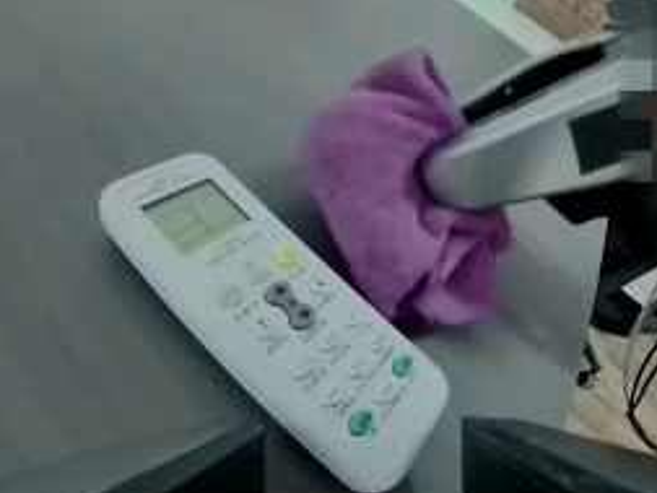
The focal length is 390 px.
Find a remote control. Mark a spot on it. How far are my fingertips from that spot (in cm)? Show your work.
Where the fingertips would meet: at (382, 415), depth ≈ 11.0 cm
Remote control: at (271, 317), depth ≈ 11.1 cm
Forward = object depth − fingertip depth = 11.1 − 11.0 = 0.1 cm
Right of the fingertips ≈ -3.3 cm
Down from the fingertips ≈ -2.9 cm
Straight-line distance = √(forward² + right² + down²) = √(0.1² + (-3.3)² + (-2.9)²) = 4.4 cm
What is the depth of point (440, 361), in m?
0.15
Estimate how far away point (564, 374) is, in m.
0.18
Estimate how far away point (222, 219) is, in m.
0.12
